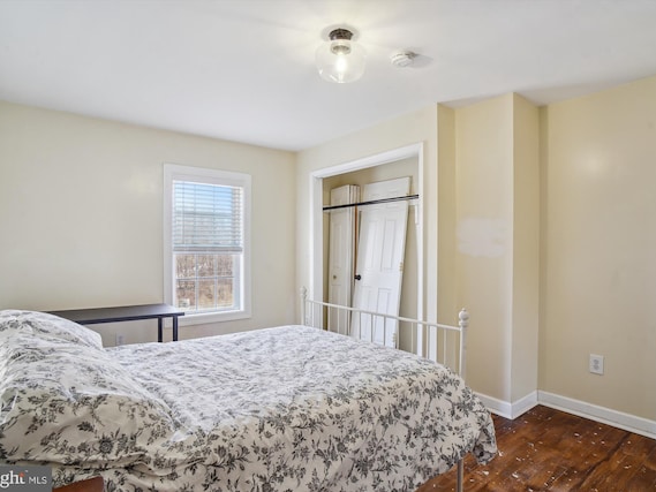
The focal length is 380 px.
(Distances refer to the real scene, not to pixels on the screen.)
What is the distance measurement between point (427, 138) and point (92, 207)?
283 centimetres

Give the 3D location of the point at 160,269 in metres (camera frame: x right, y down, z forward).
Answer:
(-1.55, 0.21, 3.61)

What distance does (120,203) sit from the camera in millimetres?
3407

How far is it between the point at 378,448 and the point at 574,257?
7.34ft

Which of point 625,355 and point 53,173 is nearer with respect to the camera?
point 625,355

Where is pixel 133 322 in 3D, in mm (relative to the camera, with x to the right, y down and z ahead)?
(-1719, 673, 3441)

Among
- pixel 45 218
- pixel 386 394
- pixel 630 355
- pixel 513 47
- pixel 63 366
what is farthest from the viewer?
pixel 45 218

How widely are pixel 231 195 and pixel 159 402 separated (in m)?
3.01

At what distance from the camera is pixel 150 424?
1.11 m

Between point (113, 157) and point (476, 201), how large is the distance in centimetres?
308

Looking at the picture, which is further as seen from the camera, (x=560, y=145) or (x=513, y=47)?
(x=560, y=145)

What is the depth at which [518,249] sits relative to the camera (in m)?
2.77

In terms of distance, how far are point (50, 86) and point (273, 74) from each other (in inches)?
61.8

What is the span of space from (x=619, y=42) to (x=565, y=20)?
0.46 m

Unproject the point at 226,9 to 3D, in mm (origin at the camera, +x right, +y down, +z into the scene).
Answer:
(-472, -1106, 1804)

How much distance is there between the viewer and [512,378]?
272 cm

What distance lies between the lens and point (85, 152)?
10.7ft

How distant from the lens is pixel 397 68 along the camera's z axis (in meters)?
2.36

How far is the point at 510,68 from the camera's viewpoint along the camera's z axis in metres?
2.35

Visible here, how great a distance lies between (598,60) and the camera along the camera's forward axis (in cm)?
223

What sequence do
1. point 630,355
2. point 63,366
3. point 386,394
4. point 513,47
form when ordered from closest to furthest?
point 63,366, point 386,394, point 513,47, point 630,355

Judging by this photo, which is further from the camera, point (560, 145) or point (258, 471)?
point (560, 145)

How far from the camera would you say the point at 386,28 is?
1.92 metres
